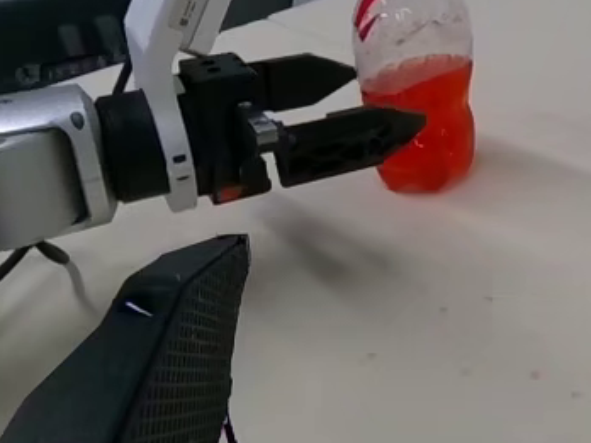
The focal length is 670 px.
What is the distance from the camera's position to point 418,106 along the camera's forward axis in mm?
344

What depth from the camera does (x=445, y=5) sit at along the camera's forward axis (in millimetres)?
323

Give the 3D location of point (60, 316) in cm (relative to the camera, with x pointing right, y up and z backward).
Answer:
(-11.2, -4.6, -34.1)

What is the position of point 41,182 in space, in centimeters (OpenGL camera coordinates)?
(-10.0, 1.6, -27.9)

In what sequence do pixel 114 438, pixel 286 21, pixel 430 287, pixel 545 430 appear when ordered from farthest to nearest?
pixel 286 21
pixel 430 287
pixel 545 430
pixel 114 438

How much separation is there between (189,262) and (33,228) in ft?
0.711

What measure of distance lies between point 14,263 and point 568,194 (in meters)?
0.294

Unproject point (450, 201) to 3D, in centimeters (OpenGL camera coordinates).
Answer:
(8.6, 1.1, -36.2)

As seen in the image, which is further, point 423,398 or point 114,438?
point 423,398

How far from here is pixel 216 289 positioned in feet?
0.298

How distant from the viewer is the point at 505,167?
0.380 metres

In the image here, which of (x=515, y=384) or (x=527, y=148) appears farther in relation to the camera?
(x=527, y=148)

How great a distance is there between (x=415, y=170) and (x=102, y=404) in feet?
1.034

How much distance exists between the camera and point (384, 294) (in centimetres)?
30.8

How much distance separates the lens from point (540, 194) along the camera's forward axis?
35.1 centimetres

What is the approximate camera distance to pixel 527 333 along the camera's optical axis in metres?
0.269

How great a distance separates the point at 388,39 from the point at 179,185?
4.88 inches

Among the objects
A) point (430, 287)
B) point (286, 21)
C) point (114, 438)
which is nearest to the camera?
point (114, 438)

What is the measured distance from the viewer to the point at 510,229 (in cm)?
33.0

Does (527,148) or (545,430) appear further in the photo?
(527,148)

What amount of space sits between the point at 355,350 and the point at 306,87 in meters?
0.154

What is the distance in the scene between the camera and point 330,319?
301mm

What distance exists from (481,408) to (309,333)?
0.084 meters
